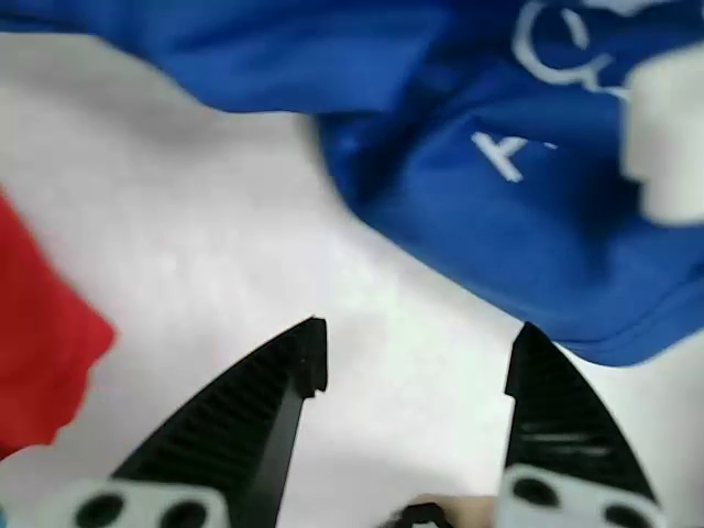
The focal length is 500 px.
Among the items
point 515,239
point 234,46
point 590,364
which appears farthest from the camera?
point 590,364

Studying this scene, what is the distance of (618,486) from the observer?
75 mm

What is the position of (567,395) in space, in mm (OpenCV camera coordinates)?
(42, 25, 97)

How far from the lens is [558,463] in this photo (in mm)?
81

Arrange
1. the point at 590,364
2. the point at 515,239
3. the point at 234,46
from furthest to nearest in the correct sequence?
the point at 590,364 > the point at 515,239 > the point at 234,46

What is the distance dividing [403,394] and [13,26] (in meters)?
0.182

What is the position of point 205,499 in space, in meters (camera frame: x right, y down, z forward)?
(-0.021, 0.035, 0.073)

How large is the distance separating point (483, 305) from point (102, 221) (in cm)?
14.1

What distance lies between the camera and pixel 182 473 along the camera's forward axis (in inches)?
3.20

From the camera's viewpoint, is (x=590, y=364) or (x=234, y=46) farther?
(x=590, y=364)

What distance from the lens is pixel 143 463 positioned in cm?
8.2

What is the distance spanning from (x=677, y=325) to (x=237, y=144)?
16.8 cm

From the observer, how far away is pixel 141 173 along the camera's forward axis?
0.542 ft

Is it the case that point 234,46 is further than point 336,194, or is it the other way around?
point 336,194

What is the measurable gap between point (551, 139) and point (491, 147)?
0.018m

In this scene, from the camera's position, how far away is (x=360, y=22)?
0.443 feet

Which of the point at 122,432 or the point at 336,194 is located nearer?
the point at 336,194

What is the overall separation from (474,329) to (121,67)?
15.2 centimetres

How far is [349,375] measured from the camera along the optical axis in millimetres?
203

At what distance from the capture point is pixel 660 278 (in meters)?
0.170

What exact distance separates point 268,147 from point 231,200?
2.3 cm

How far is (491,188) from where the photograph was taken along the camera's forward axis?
6.30 inches

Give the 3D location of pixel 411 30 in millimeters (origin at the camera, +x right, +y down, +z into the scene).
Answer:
(17, -65, 138)
